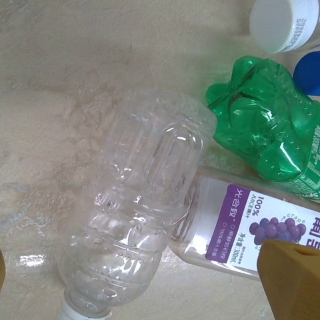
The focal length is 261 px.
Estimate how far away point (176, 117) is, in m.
0.140
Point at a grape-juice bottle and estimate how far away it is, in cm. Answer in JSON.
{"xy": [248, 227], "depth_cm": 17.4}
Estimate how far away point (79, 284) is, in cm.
16.2
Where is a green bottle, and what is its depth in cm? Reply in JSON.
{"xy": [275, 140], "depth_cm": 16.3}
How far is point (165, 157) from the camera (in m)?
0.145
